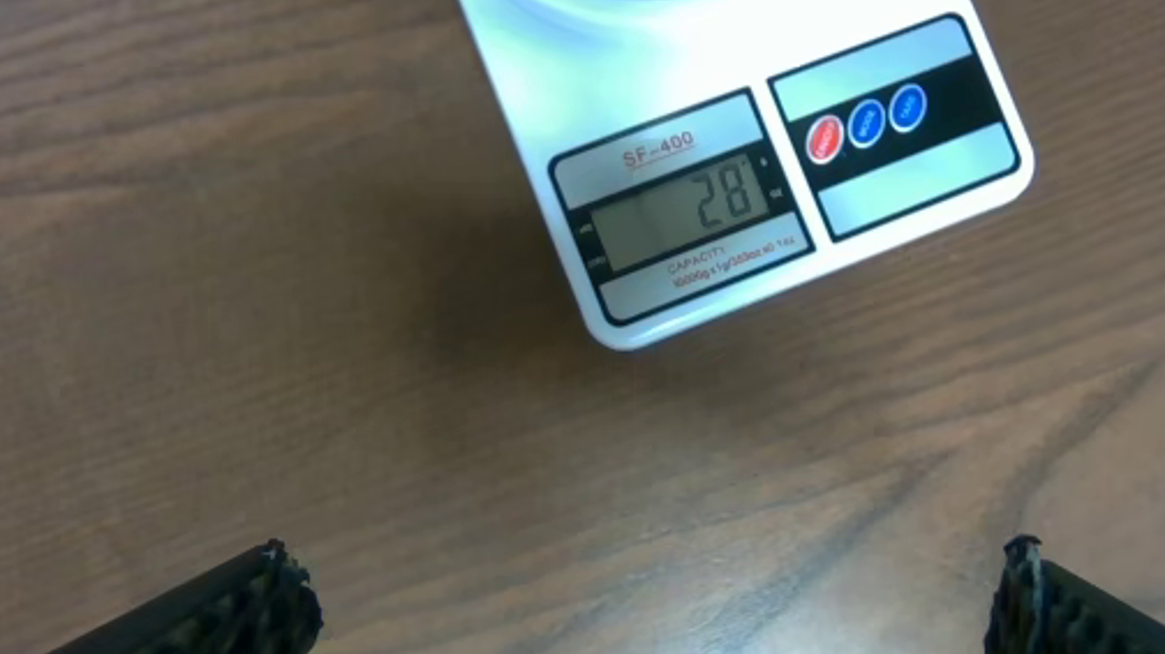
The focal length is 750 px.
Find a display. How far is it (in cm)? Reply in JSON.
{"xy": [701, 204], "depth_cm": 22.7}
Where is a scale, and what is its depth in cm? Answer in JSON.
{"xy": [768, 125], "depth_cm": 23.2}
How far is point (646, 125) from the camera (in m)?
0.228
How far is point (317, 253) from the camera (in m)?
0.235
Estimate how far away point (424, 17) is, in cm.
25.1
